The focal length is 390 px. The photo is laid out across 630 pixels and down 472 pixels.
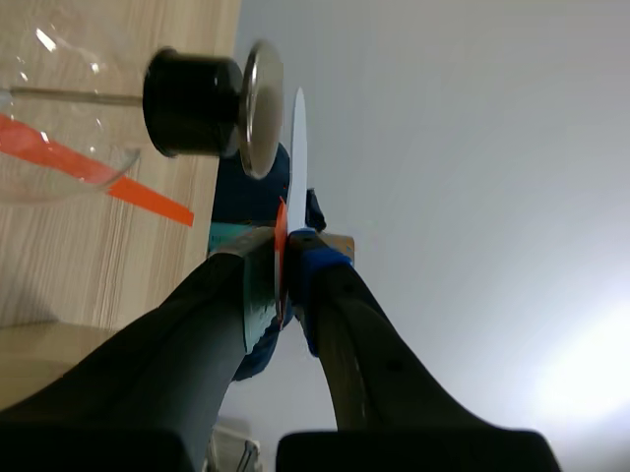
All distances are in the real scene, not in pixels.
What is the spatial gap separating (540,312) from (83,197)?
138.5 cm

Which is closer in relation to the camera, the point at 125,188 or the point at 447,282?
the point at 125,188

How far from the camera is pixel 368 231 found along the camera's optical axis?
116.6cm

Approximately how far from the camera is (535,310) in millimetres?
1275

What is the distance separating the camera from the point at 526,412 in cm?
163.9

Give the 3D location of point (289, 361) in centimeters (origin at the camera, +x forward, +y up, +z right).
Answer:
(161.8, -53.8, -13.2)

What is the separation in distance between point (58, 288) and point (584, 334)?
1.55 meters

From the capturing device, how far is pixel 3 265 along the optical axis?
0.692ft

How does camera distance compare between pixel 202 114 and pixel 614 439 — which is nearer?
pixel 202 114

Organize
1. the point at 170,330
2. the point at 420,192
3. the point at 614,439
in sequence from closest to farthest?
the point at 170,330, the point at 420,192, the point at 614,439

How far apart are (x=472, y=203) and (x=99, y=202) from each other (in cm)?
96.9

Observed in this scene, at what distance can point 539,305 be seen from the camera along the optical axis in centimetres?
126.1

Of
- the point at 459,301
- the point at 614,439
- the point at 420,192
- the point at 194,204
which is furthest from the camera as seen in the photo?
the point at 614,439

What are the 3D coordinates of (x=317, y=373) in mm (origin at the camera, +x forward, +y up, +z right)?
(1650, -599, -16)

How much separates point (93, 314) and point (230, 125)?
233 millimetres

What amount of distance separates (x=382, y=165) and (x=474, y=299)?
0.59 metres

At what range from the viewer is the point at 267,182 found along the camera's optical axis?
59.4cm

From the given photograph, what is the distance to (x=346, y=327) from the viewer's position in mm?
76

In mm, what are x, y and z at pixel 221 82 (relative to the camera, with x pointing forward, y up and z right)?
(131, 52, -34)

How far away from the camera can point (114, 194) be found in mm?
305

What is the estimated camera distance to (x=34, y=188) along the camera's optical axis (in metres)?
0.23

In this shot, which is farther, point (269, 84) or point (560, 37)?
point (560, 37)

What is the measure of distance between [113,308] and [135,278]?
0.04m
